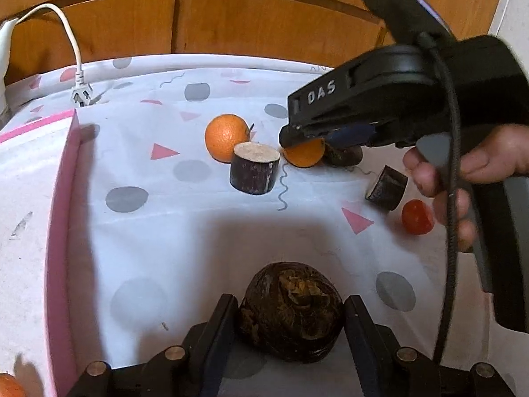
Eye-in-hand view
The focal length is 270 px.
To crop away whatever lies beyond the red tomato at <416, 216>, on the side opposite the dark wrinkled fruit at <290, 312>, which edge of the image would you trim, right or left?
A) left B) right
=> B
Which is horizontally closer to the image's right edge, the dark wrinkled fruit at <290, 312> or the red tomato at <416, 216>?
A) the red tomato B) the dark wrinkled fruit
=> A
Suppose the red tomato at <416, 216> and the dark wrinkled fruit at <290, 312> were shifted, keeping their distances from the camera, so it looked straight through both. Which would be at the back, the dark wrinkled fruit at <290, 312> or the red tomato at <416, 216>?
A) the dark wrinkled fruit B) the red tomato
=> B
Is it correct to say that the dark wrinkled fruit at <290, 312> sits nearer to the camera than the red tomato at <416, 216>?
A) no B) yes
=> B
